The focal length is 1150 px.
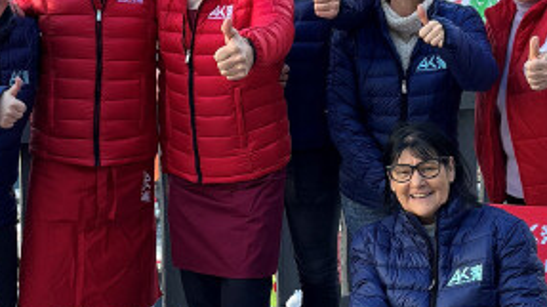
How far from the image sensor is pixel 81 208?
355 centimetres

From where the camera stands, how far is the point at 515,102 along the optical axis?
3701 mm

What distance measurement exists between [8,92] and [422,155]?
115 cm

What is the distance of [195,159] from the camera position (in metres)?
3.52

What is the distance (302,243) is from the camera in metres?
3.90

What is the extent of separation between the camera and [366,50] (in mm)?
3646

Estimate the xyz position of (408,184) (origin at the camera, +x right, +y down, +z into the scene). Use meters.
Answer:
(0.37, 0.08, 3.23)

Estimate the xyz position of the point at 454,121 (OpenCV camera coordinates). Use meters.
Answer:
(0.57, -0.10, 3.72)

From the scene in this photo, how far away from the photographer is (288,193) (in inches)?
153

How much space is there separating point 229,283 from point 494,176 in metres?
0.98

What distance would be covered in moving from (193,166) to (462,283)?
34.7 inches

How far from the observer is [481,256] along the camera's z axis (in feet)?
10.5

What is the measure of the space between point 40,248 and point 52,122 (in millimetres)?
403

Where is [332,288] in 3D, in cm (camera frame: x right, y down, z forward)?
(20, 45, 395)

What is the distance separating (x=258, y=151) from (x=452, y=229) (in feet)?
2.06

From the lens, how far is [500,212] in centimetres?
326

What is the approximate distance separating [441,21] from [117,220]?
3.83 ft

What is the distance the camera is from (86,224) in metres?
3.58
